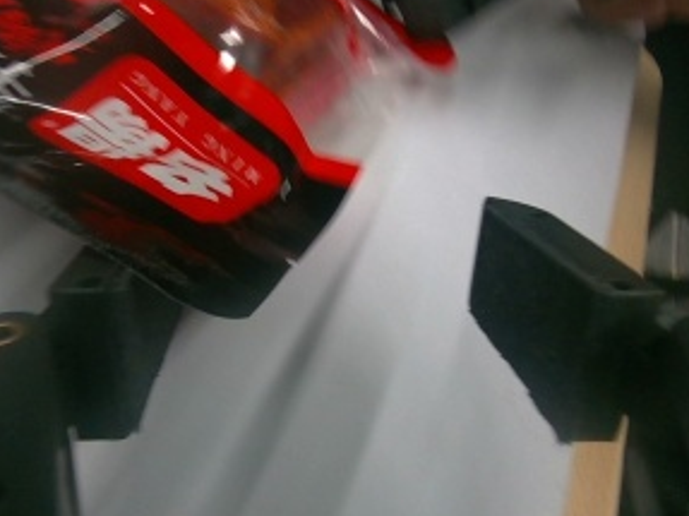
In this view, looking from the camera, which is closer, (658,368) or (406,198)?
(658,368)

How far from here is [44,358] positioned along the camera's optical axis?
0.213 ft

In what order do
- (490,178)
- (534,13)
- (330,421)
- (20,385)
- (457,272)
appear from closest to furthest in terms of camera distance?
(20,385)
(330,421)
(457,272)
(490,178)
(534,13)

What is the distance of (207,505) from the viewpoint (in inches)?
3.88

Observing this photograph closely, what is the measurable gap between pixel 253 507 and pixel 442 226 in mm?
99

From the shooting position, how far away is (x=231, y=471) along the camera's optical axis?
10.3 cm

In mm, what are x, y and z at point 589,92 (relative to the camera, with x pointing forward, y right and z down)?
(253, 113, -77)

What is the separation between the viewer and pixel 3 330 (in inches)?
2.75

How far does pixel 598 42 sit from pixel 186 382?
284mm

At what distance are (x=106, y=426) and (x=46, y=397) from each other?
21 mm

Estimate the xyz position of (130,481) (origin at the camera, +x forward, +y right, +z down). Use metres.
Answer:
(0.093, -0.039, 0.041)

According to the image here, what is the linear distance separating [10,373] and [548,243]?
0.08 metres

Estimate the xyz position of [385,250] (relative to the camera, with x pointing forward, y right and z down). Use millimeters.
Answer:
(150, 11, -2)

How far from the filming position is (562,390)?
0.08m

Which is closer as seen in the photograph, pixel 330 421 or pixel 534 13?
pixel 330 421

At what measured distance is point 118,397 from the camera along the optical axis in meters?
0.08

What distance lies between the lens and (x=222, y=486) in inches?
3.99

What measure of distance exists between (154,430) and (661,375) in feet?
0.28

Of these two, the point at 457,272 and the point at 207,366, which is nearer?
the point at 207,366

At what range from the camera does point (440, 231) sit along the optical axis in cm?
16.4

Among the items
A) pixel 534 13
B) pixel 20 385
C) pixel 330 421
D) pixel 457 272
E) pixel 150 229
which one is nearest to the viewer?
pixel 20 385

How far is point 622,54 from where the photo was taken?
0.960 ft

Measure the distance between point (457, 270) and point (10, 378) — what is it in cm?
12.3
